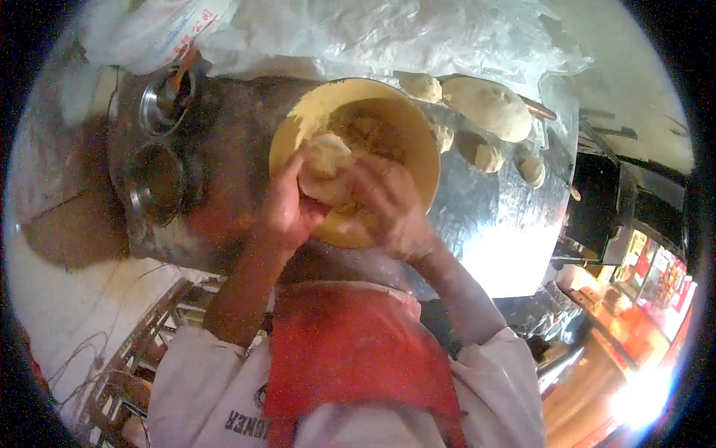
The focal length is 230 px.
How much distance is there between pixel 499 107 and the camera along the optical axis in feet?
1.151

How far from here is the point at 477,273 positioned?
1.801 ft

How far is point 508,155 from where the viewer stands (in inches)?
17.88

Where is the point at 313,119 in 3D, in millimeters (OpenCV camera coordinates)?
(-68, -187, 363)

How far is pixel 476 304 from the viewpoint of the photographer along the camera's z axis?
0.297 m

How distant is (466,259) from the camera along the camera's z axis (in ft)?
1.739

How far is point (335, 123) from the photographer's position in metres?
0.387

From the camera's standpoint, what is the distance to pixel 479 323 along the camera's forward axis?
29.3 centimetres

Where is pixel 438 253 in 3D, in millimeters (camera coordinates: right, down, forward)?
(118, 35, 297)

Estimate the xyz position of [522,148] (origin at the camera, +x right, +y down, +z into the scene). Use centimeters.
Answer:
(44.0, -20.5, 44.8)

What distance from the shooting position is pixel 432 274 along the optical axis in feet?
0.983

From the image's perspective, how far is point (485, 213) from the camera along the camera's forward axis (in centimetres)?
49.5
